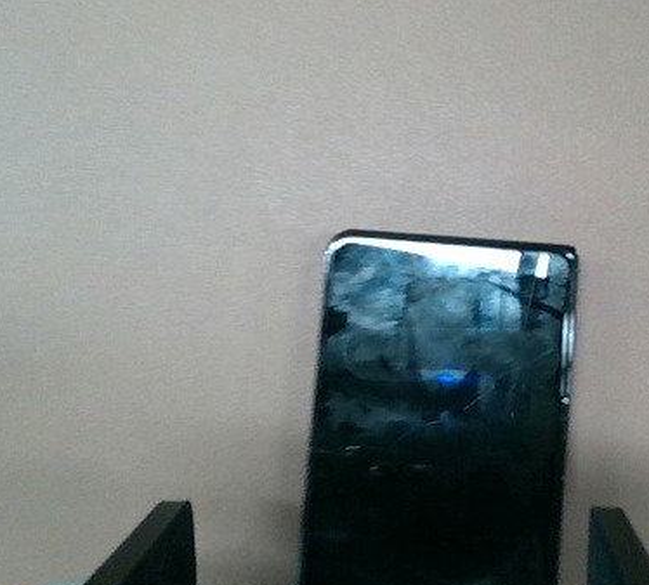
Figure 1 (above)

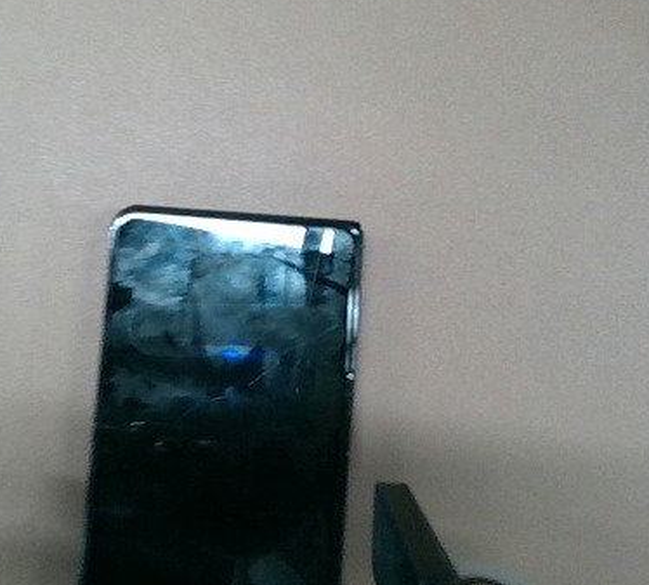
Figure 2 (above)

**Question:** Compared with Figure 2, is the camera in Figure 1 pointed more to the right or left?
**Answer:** left

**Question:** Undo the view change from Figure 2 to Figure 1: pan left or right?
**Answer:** right

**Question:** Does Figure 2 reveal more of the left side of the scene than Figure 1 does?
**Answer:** no

